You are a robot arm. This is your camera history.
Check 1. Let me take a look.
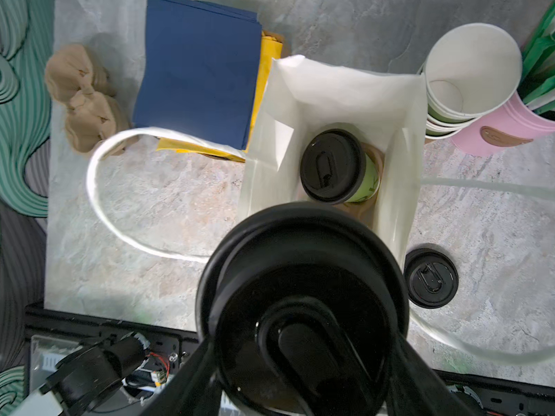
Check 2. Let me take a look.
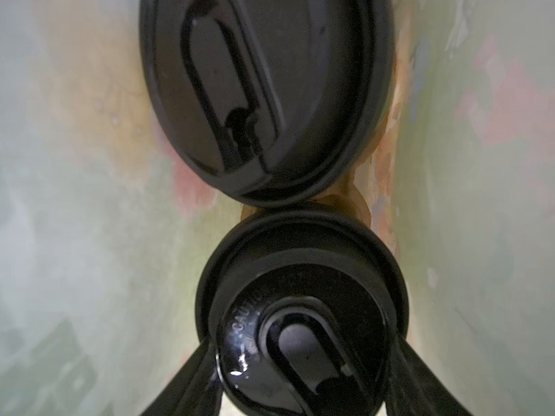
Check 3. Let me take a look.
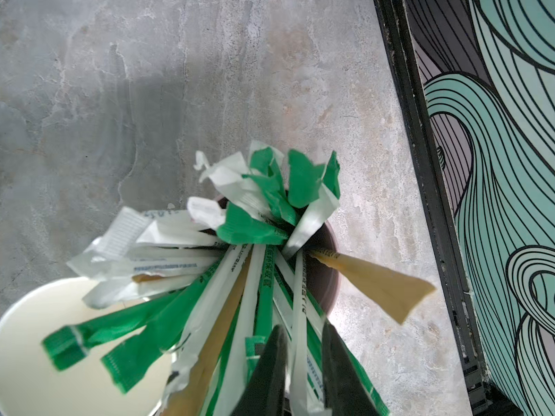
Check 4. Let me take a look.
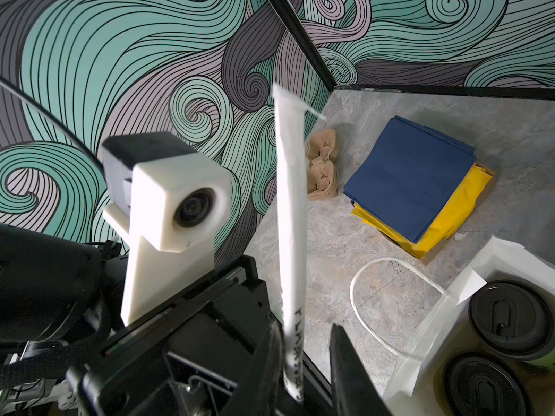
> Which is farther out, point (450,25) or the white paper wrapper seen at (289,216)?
point (450,25)
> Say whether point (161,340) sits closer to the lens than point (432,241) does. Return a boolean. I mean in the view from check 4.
true
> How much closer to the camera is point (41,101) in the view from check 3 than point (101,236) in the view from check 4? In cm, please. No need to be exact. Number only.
36
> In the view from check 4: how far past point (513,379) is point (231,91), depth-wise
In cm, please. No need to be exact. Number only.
45
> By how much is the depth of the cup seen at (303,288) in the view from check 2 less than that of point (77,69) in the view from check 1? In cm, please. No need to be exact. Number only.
44
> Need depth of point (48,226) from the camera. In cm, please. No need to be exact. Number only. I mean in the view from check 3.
30
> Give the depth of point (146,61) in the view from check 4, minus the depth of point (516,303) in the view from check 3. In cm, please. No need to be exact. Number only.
28
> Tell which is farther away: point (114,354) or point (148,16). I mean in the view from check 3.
point (148,16)
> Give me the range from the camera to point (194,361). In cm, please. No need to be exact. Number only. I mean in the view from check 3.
10
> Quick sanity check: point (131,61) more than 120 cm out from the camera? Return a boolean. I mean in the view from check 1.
false
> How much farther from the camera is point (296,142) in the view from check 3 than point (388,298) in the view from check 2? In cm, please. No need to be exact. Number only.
22
